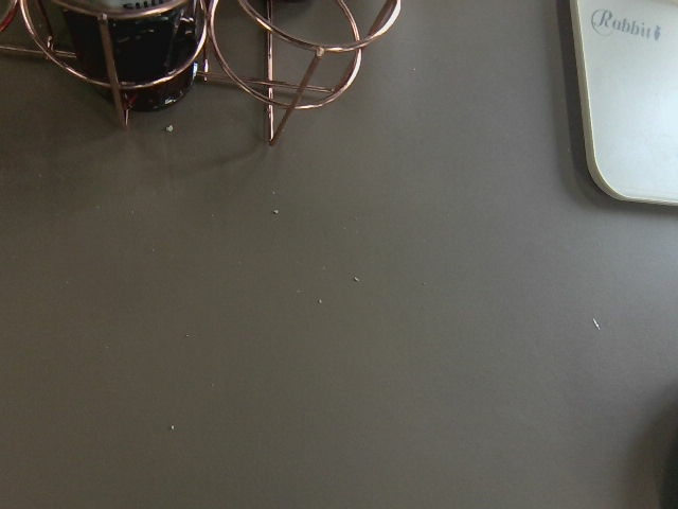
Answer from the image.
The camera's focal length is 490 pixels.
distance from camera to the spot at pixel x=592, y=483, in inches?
14.4 in.
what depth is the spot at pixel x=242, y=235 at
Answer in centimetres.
31.0 cm.
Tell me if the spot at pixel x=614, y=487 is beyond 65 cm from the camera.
No.
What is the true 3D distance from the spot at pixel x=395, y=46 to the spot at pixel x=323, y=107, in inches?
3.2 in.
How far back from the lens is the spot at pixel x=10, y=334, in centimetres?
26.1 cm.
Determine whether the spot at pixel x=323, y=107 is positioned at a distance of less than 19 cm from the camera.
No.
